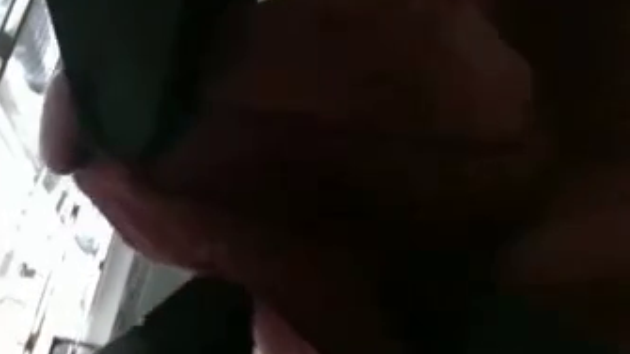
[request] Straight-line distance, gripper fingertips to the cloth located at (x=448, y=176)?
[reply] 1.2 in
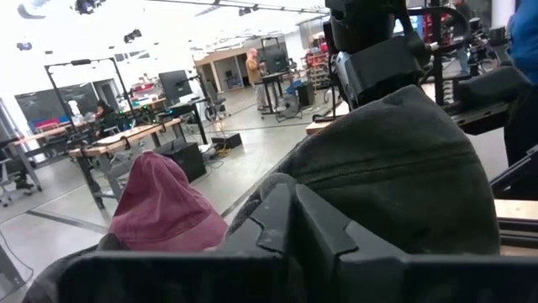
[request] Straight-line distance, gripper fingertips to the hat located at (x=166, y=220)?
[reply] 13.7 in
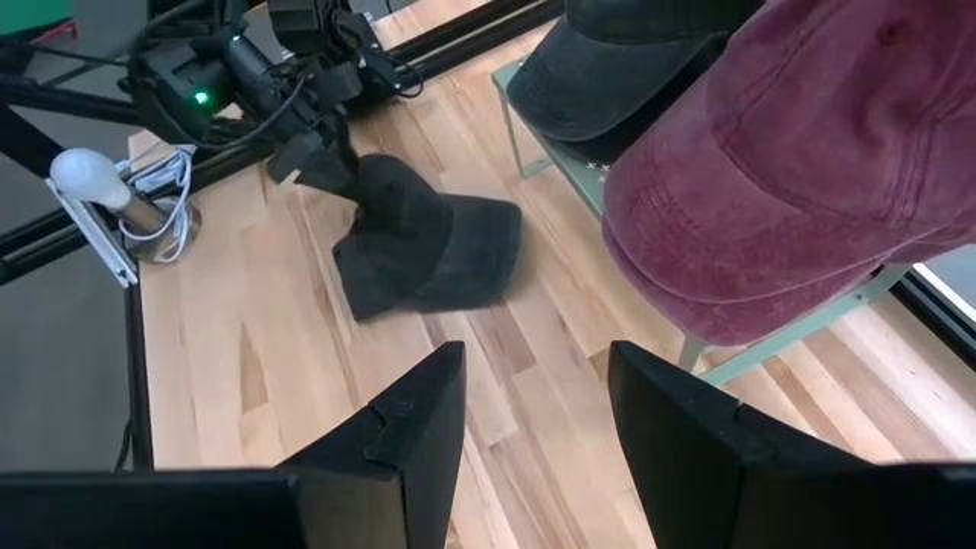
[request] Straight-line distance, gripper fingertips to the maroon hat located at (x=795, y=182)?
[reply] 7.5 in
